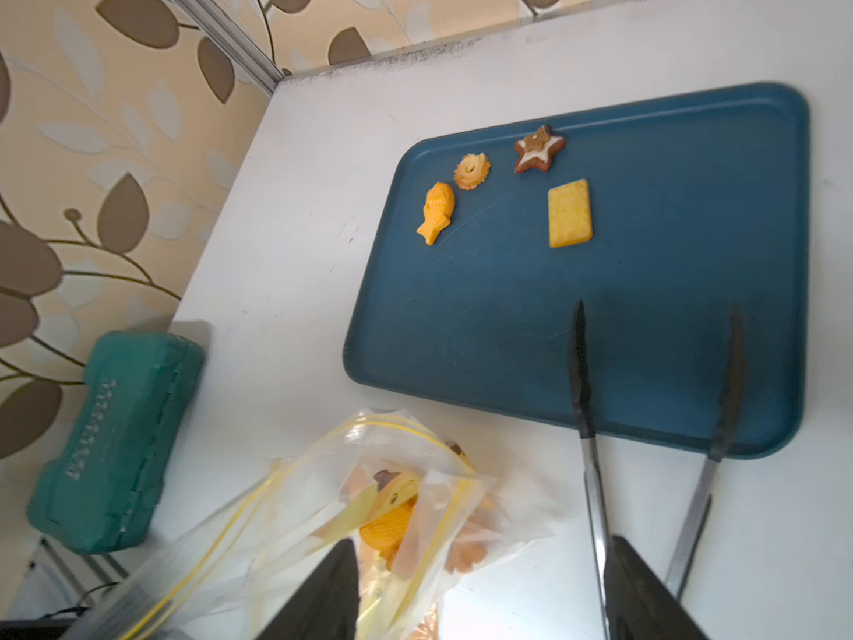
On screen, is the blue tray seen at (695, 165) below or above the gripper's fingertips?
The blue tray seen at (695, 165) appears above the gripper's fingertips in the shot.
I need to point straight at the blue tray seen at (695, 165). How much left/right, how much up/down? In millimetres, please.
Before approaching the blue tray seen at (695, 165), the arm must first move 174 millimeters right and 64 millimeters up.
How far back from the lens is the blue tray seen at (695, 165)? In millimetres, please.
The estimated depth of the blue tray seen at (695, 165) from the camera is 312 millimeters.
